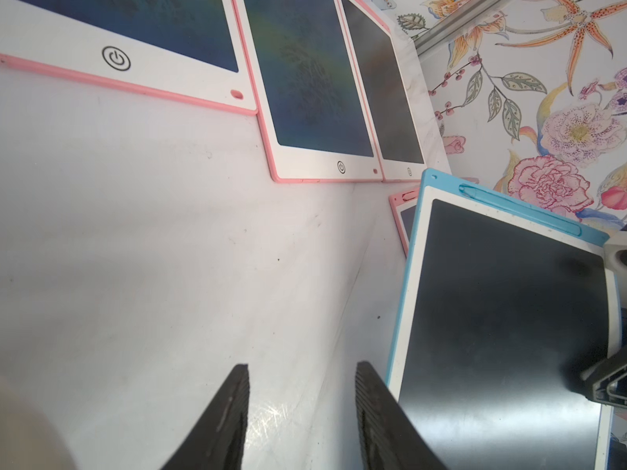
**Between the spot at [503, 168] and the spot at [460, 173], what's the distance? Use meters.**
Around 0.090 meters, point to point.

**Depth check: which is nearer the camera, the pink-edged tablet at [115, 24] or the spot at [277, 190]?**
The nearer one is the pink-edged tablet at [115, 24].

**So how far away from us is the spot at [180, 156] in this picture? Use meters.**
Roughly 0.157 meters from the viewpoint.

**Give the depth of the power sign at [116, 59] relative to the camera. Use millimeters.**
Its depth is about 137 millimeters.

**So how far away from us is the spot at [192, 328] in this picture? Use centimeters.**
14.4 centimeters from the camera.

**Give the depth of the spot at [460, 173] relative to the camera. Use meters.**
Looks like 0.696 meters.

